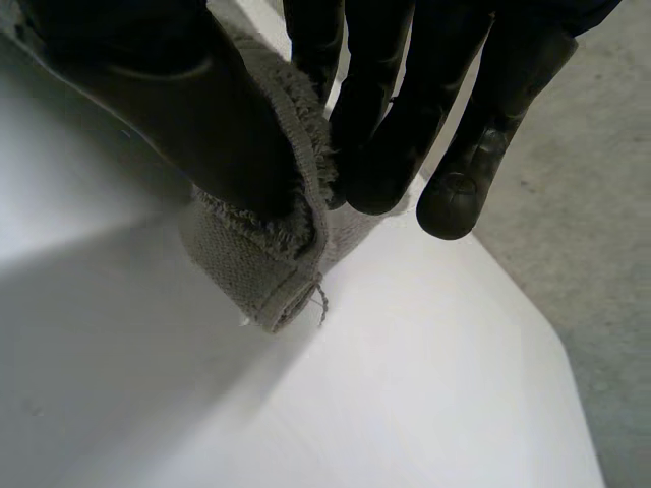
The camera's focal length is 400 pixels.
- Looking from the camera, how much further away is the spot at (539,256) than the spot at (36,253)?
- Around 481 mm
- How far are the spot at (126,252) and the spot at (539,256) from each other?
- Around 623 mm
- How much distance separates the camera from the spot at (552,423)?
- Around 383 mm
- Which one is closer to the lens, the spot at (39,386) or the spot at (436,373), in this image?
- The spot at (39,386)
- how far behind the spot at (58,434), depth-wise, is the spot at (126,252)?
- Around 56 mm
- How distant is the spot at (58,434) from the spot at (36,253)?
- Around 66 mm
- Kindly provide the distance between the spot at (552,423) and the spot at (39,386).
- Around 427 mm
